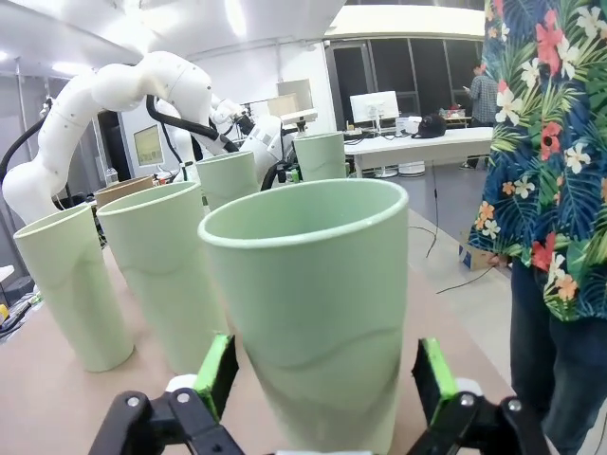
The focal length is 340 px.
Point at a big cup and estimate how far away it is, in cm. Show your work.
Position in the image: (321, 154)
Edges: (297, 159), (345, 154)
Size in pixels = √((345 - 297)² + (159 - 154)²) = 48 px
Physical size ≈ 8.0 cm
Distance = focal length · physical size / size in pixels = 340 · 8.0 / 48 = 56.7 cm
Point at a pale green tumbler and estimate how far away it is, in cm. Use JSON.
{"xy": [60, 248], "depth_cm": 23.8}
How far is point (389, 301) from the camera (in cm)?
10.4
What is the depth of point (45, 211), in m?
0.665
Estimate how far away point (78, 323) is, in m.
0.263
